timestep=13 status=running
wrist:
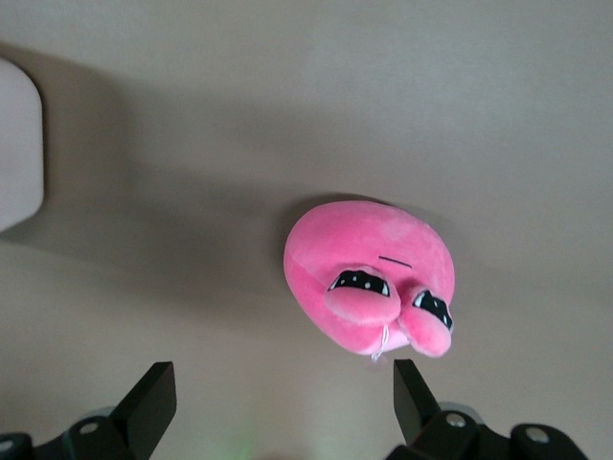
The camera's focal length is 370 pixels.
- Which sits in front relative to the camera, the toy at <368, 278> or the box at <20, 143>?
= toy
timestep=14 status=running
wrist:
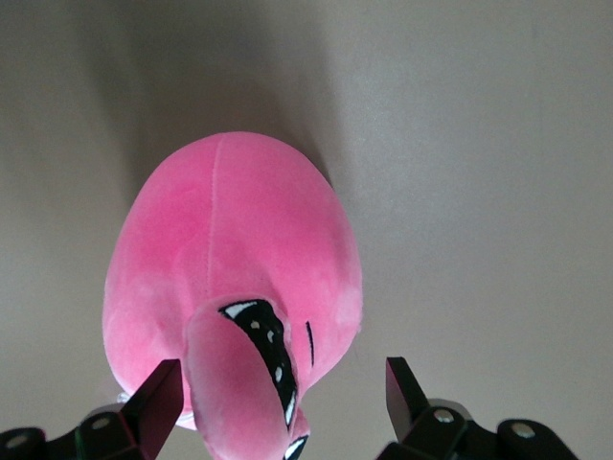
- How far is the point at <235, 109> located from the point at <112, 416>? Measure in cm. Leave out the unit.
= 20.2
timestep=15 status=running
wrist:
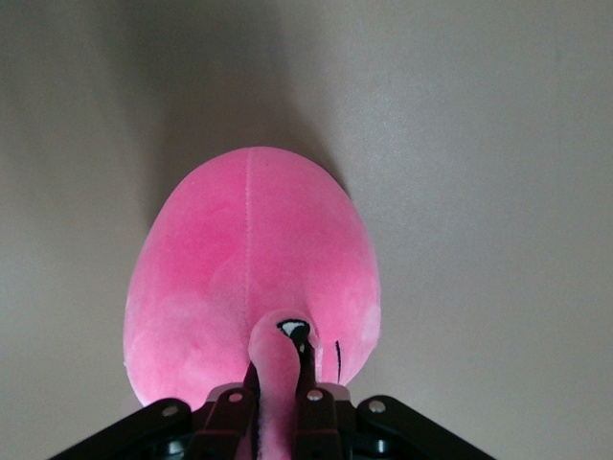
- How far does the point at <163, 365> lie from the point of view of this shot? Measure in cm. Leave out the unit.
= 16.4
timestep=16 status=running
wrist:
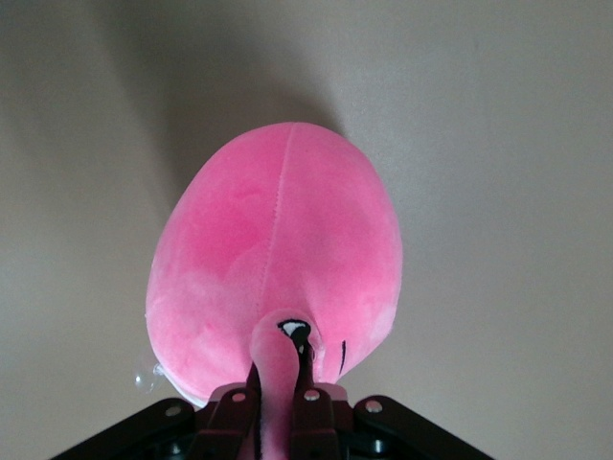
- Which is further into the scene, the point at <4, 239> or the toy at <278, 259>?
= point at <4, 239>
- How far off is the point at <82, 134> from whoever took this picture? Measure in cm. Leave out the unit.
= 30.9
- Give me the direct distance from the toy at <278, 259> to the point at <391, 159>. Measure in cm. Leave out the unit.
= 19.0
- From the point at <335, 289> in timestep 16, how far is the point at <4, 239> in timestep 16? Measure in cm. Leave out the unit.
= 34.6
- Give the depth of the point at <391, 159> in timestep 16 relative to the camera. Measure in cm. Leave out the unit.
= 31.6
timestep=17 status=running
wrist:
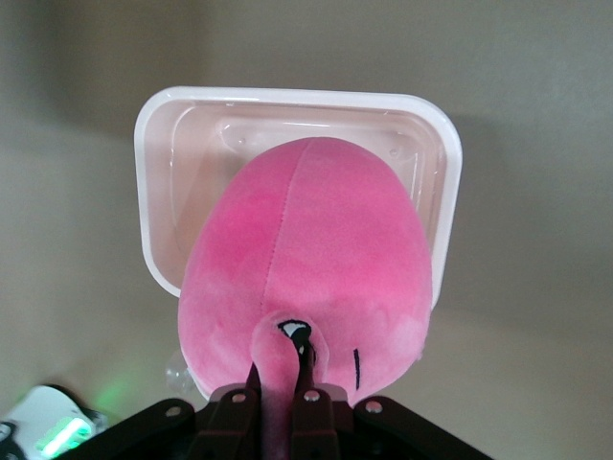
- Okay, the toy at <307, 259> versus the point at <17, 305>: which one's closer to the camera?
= toy at <307, 259>
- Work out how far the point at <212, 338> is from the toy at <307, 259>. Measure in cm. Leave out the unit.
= 5.3
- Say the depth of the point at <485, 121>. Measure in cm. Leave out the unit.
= 43.0
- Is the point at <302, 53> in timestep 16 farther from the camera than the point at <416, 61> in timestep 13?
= no
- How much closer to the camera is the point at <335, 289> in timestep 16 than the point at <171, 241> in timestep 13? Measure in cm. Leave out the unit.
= 32.0
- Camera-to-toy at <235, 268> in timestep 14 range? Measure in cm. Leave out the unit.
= 15.5
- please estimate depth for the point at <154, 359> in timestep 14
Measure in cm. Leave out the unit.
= 16.2
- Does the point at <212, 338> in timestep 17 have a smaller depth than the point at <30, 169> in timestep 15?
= yes
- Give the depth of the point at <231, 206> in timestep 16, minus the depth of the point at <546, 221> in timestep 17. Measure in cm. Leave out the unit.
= -27.0
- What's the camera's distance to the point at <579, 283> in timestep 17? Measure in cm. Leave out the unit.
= 45.2
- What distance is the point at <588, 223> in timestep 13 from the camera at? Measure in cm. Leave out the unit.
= 43.2
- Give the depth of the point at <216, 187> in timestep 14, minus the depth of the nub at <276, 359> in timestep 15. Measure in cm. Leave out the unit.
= 3.7
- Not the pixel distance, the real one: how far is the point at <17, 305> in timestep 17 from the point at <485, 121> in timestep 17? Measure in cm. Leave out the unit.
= 86.8
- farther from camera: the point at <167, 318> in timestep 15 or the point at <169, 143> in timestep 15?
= point at <169, 143> in timestep 15
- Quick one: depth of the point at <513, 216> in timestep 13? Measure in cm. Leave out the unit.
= 43.7
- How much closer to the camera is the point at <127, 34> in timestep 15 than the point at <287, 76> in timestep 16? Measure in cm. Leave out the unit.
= 5.7
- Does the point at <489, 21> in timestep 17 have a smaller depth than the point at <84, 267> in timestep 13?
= yes
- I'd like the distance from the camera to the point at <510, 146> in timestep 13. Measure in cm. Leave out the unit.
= 41.0
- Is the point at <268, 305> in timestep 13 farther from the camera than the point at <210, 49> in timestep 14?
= yes
